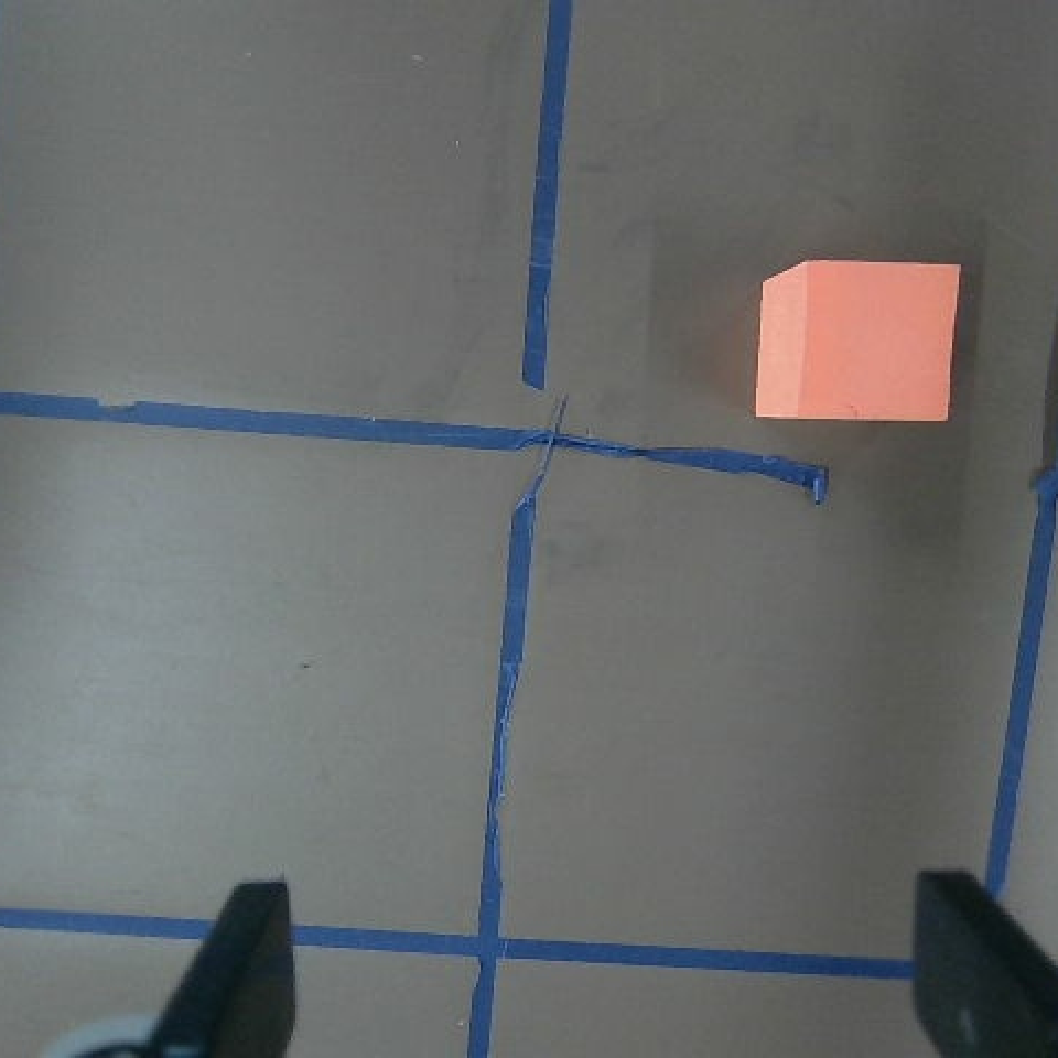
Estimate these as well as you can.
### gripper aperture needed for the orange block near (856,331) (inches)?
3.0 in

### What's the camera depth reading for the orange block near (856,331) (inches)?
15.5 in

